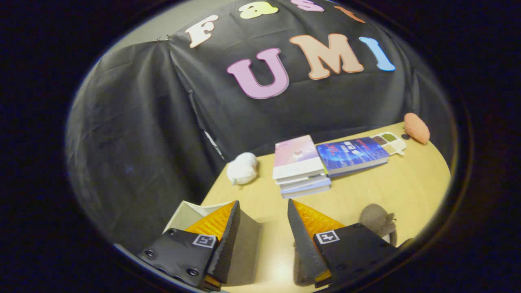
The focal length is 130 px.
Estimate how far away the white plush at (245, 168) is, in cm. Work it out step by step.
Actual span ≈ 12.3 cm
Opposite edges: (227, 168), (256, 168)
Apparent span = 256 - 227 = 29 px
Depth = focal length · actual span / apparent span = 130 · 12.3 / 29 = 55.1 cm
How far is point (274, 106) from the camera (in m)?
0.688
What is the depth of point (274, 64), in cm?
54.1
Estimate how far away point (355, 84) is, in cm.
50.5
